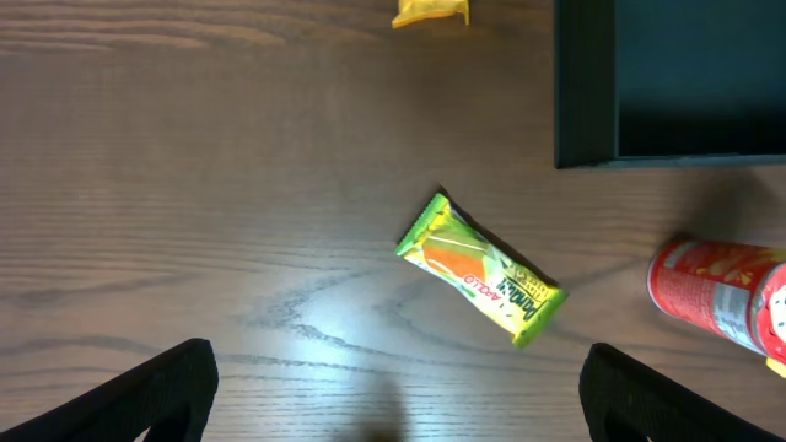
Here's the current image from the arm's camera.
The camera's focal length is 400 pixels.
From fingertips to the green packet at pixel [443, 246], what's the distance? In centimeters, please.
20.9 centimeters

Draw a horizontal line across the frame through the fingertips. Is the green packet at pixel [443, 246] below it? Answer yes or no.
no

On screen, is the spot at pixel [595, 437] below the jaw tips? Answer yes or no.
yes

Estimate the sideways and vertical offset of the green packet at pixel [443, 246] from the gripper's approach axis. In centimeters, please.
3.6 centimeters to the right and 7.7 centimeters down

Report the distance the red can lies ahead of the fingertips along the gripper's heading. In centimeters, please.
14.1 centimeters

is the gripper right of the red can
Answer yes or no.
no

